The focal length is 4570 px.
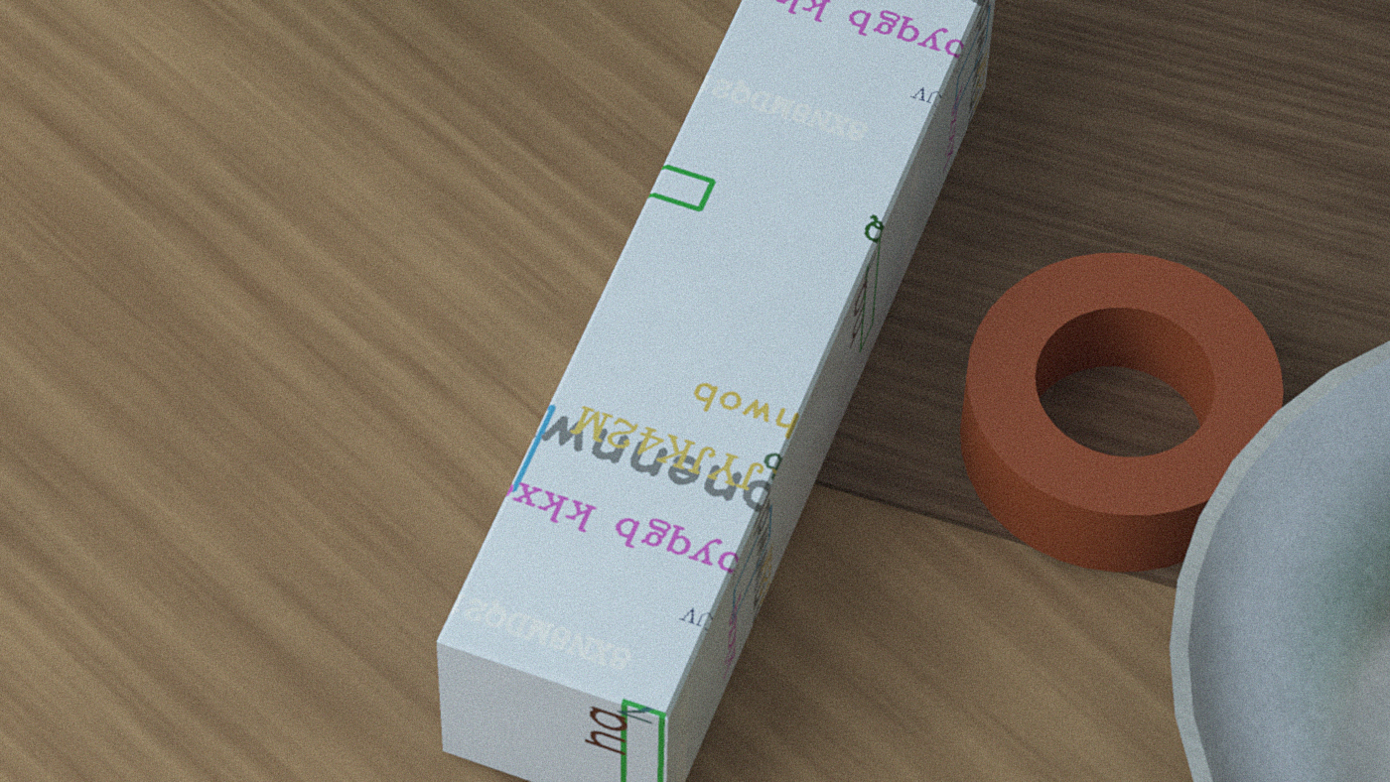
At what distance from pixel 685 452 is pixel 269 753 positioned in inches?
3.53

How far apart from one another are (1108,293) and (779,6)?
7.9 cm

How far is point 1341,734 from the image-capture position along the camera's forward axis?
78.6 cm

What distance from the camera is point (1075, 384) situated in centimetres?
83.3

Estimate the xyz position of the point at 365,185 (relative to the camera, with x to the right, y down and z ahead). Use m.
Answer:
(-0.062, -0.039, 0.857)

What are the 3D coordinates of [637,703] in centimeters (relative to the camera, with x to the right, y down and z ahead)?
(-0.9, 5.1, 75.0)

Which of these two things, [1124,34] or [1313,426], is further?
[1124,34]

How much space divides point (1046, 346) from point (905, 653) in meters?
0.062

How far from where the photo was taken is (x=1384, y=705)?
79.1 centimetres

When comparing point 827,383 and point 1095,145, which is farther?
point 1095,145

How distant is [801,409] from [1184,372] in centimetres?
8.3

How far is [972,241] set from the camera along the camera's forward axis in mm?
850

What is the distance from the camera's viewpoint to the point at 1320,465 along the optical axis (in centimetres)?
78.5

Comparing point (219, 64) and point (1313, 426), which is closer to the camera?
point (1313, 426)

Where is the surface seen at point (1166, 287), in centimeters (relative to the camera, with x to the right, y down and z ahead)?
(8.5, -1.9, 82.2)

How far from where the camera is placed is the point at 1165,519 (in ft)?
2.616

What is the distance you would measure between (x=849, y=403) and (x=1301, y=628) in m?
0.096

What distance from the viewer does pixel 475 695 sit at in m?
0.767

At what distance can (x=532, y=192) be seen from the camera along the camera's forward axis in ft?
2.811

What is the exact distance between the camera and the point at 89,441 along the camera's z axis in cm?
82.4

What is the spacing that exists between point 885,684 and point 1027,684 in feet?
0.082
